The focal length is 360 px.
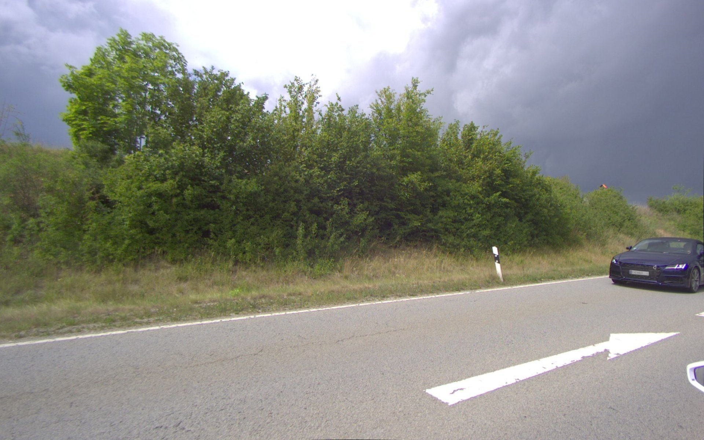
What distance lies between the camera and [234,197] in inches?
409

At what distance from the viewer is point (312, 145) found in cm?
1226

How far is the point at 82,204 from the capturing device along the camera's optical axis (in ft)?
28.0

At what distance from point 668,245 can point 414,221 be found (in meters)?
8.46

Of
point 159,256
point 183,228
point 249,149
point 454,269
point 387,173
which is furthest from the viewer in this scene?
point 387,173

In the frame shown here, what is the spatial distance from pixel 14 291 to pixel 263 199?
5.83m

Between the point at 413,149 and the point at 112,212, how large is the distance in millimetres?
9769

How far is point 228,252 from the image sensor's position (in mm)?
9913

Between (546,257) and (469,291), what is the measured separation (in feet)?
36.0

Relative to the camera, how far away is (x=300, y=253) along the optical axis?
10764mm

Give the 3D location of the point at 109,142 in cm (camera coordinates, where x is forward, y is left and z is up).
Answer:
(1055, 716, 225)

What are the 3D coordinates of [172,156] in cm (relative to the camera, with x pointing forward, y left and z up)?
(950, 479, 167)

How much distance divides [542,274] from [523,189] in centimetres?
773

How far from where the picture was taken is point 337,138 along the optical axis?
12585mm

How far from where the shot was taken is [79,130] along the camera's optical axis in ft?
34.3

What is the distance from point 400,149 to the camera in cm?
1438

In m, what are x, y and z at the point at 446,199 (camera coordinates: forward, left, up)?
(15.28, -3.88, 0.94)

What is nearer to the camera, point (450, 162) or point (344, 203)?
point (344, 203)

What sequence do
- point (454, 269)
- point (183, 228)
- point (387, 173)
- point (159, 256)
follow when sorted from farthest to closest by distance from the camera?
1. point (387, 173)
2. point (454, 269)
3. point (183, 228)
4. point (159, 256)

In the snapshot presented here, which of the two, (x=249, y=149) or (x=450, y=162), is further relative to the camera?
(x=450, y=162)

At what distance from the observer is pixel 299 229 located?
1074cm

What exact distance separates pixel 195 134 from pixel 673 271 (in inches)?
540

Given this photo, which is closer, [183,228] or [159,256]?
[159,256]
